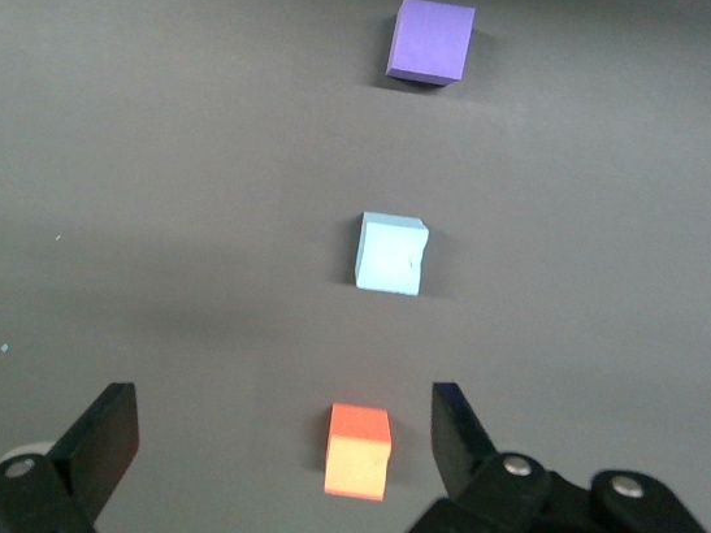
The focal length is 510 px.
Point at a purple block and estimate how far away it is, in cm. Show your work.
Position in the image: (429, 46)
Edges: (423, 81), (438, 3)
Apparent span = √((438 - 423)² + (81 - 3)²) = 79 px
Real span ≈ 6.5 cm
Depth = focal length × real span / apparent span = 510 × 6.5 / 79 = 42.0 cm
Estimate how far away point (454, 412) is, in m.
0.13
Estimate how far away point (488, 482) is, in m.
0.10
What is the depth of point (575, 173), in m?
0.49
